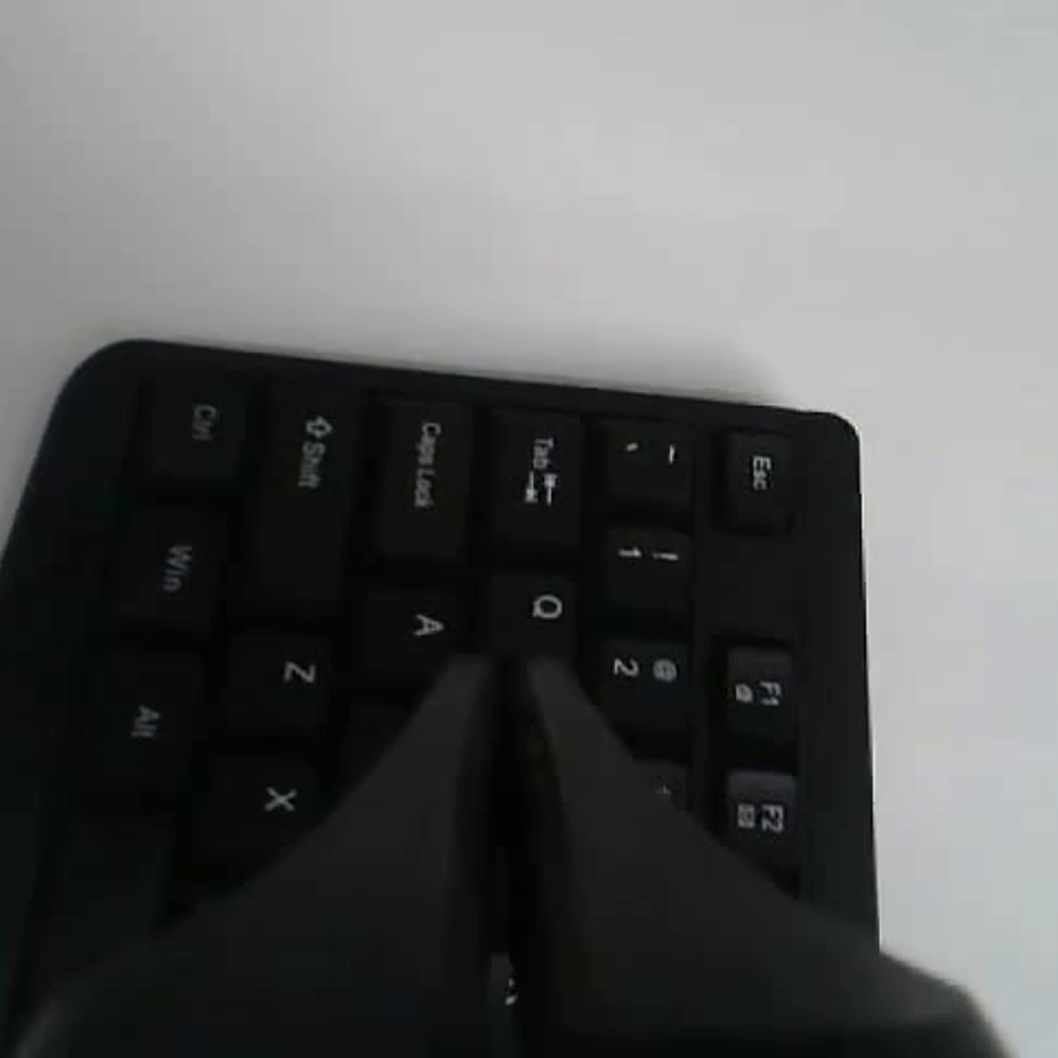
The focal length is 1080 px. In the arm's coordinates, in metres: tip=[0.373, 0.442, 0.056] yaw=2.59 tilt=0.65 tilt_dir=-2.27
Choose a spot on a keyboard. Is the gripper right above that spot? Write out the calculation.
Keyboard: pixel (258, 545)
Spot straight below the gripper: (446, 796)
Offset right in the picture: about -0.033 m
Offset up in the picture: about 0.037 m
Picture right, in the arm's axes = (cos(yaw), sin(yaw)) = (cos(2.59), sin(2.59)) = (-0.852, 0.524)
Picture up, in the arm's axes = (-sin(yaw), cos(yaw)) = (-0.524, -0.852)
Move = offset right * picture right + offset up * picture up = -0.033 * (-0.852, 0.524) + 0.037 * (-0.524, -0.852) = (0.009, -0.049) m
Goal = tip + move = (0.373, 0.442) + (0.009, -0.049) = (0.382, 0.393) m
Length of the move = sqrt(0.009^2 + (-0.049)^2) = 0.050 m
Lined up (within 0.02 m)? 0.050 >= 0.02, so no
